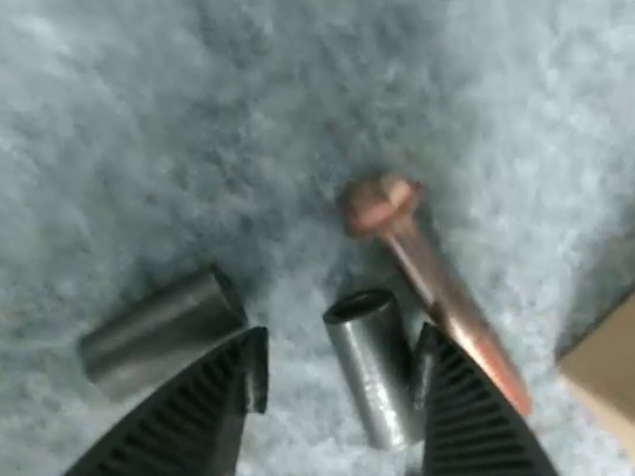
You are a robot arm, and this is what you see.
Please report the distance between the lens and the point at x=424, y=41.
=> Roughly 12.3 cm from the viewpoint.
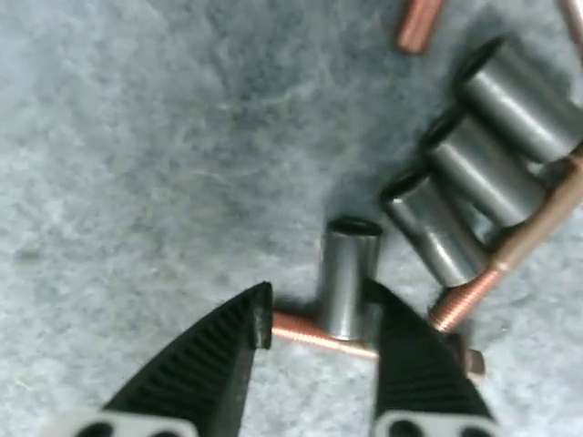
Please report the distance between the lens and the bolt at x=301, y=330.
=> Roughly 13.3 cm from the viewpoint.
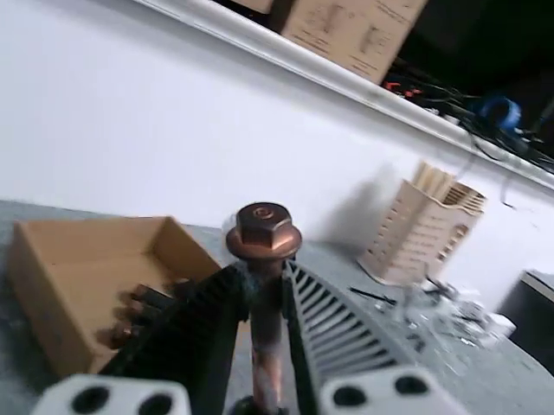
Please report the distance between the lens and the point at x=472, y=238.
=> Roughly 85.5 cm from the viewpoint.
